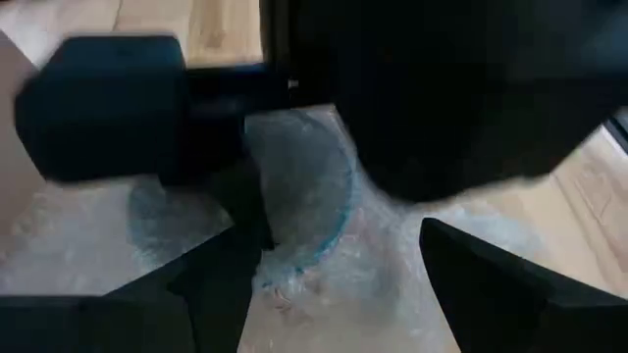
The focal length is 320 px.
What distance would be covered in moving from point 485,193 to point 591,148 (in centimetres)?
10.4

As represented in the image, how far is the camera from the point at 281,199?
0.136 m

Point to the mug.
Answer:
(312, 227)

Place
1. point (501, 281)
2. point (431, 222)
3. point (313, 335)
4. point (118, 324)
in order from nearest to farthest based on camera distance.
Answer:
point (118, 324) < point (501, 281) < point (431, 222) < point (313, 335)

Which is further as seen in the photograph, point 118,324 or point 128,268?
point 128,268

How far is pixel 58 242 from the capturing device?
22.3 cm

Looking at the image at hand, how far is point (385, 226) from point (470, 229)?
0.060m

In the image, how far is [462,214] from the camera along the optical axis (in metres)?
0.228

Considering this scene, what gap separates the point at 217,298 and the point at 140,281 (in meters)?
0.016

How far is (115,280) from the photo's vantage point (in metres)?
0.209

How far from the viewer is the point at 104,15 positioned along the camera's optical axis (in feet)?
1.230

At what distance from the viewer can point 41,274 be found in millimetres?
212

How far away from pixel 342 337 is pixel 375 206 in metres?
0.089

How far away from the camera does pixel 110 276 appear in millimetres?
210

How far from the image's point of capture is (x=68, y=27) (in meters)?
0.364

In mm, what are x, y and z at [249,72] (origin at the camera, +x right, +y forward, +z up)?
(-23, 111, 38)

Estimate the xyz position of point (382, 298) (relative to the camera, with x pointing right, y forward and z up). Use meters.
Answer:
(0.041, 0.197, -0.073)

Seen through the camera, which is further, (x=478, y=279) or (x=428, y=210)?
(x=428, y=210)
